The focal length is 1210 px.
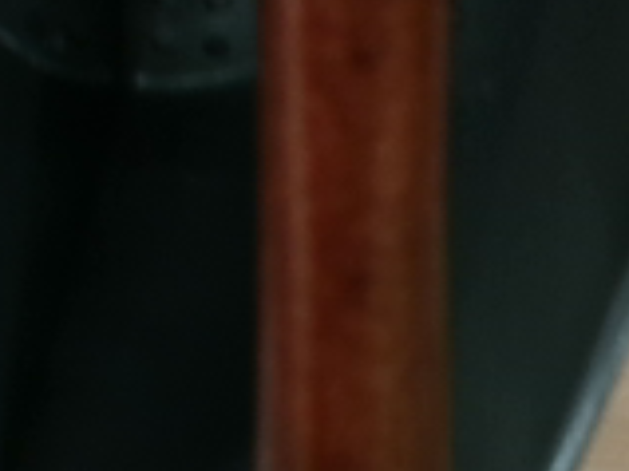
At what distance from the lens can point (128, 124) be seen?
190mm

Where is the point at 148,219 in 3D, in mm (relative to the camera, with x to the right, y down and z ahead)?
(-24, -2, 174)

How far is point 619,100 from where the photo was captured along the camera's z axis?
8.1 cm

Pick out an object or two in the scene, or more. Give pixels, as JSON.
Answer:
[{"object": "reddish-brown wooden spoon handle", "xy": [350, 298]}]

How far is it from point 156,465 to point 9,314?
0.03 meters

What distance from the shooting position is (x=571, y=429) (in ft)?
0.29

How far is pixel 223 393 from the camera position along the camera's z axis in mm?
149

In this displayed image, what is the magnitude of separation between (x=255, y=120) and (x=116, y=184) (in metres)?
0.02

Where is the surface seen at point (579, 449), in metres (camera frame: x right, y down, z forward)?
(0.019, 0.016, 0.090)

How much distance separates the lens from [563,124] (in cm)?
9.3

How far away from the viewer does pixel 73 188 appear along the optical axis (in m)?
0.16

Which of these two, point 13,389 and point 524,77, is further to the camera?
point 13,389

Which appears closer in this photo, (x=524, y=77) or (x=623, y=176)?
(x=623, y=176)

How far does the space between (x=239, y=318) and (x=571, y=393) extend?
7.5 centimetres

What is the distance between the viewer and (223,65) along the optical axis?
190 mm

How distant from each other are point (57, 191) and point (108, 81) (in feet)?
0.13

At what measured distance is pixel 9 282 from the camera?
0.13 meters

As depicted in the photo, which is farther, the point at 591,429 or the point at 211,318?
the point at 211,318
